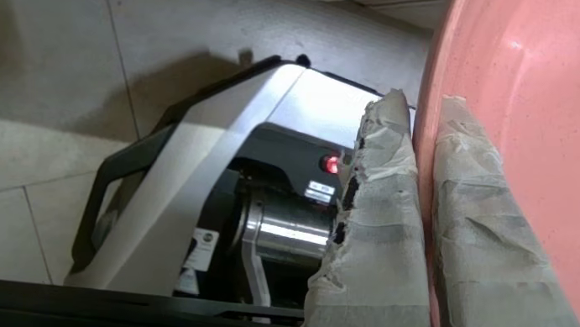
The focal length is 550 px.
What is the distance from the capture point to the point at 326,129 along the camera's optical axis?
31.62 inches

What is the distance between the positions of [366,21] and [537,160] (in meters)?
0.93

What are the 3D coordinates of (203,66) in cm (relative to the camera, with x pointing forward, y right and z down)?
(99.3, -14.8, -17.1)

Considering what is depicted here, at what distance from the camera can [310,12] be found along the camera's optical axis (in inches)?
39.87

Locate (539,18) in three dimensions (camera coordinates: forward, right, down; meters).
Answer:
(0.149, 0.072, -0.042)

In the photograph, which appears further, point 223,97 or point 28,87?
point 28,87

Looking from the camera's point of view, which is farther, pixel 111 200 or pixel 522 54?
pixel 111 200

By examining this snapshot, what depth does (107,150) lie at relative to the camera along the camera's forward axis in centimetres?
98.1

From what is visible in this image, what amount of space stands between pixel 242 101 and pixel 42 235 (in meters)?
0.46

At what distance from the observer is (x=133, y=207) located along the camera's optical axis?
777mm

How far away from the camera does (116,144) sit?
0.98 metres

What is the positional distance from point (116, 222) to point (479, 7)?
71.6 centimetres

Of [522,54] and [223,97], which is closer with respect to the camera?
[522,54]

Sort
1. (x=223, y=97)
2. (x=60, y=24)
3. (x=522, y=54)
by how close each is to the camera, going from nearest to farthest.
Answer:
(x=522, y=54), (x=223, y=97), (x=60, y=24)

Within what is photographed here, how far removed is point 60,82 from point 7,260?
306mm

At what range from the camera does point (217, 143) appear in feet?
2.53

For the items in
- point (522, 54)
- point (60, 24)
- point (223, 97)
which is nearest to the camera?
point (522, 54)

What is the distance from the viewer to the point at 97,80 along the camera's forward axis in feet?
3.13

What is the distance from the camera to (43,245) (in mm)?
989

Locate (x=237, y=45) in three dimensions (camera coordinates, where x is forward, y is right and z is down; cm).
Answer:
(100.1, -8.9, -21.2)

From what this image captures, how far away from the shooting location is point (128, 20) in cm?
94.4

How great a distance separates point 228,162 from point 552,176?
64.2cm

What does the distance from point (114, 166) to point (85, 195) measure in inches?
9.77
